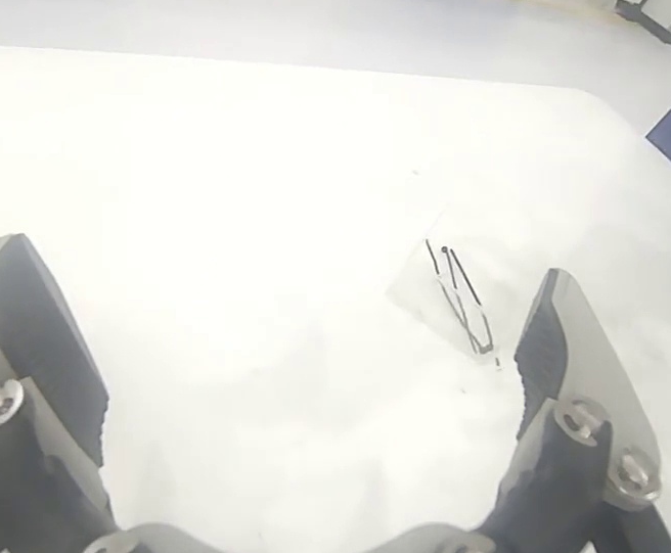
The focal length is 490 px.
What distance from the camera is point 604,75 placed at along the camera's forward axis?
9.827ft

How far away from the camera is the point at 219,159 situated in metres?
0.406

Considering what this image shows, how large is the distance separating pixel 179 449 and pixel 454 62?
2.570 meters

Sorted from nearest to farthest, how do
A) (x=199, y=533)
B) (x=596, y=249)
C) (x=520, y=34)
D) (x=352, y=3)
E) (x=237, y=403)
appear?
(x=199, y=533), (x=237, y=403), (x=596, y=249), (x=352, y=3), (x=520, y=34)

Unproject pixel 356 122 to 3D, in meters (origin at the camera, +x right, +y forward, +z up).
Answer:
(0.022, 0.510, 0.163)

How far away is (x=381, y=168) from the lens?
0.475 m

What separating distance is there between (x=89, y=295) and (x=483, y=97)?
1.811 feet

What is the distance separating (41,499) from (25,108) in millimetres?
401

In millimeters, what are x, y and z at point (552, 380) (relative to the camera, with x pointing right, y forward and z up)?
(43, 100, -21)

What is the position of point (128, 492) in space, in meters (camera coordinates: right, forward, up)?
(-0.102, 0.237, -0.107)

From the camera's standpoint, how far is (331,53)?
212.5 centimetres

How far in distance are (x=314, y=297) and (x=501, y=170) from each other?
308mm

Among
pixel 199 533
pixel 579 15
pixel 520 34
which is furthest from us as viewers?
pixel 579 15

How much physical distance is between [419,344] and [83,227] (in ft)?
0.819

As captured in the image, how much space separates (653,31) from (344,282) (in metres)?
5.001

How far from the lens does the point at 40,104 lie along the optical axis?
37.5cm

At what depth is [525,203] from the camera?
521 millimetres

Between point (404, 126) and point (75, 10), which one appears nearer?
point (404, 126)

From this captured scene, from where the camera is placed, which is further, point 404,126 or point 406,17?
point 406,17

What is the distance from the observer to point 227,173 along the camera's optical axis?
0.401m

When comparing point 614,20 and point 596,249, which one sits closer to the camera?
point 596,249

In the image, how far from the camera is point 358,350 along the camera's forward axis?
33.8cm

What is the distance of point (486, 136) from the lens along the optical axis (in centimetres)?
58.4
